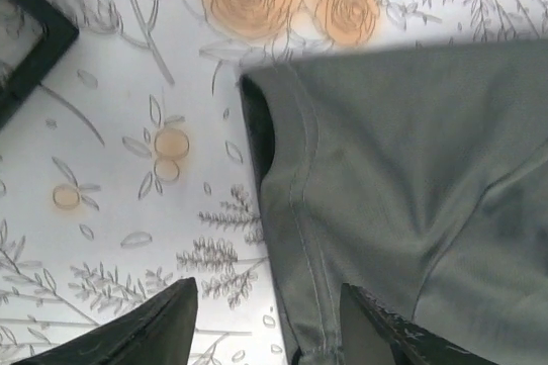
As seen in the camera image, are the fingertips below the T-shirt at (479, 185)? Yes.
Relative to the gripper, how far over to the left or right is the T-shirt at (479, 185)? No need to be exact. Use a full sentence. The side offset from the fingertips to the T-shirt at (479, 185) works out to 11 centimetres right.
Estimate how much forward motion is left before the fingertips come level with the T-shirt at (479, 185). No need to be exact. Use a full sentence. Along the gripper's pointing direction, the T-shirt at (479, 185) lies ahead of the fingertips by 8 centimetres.
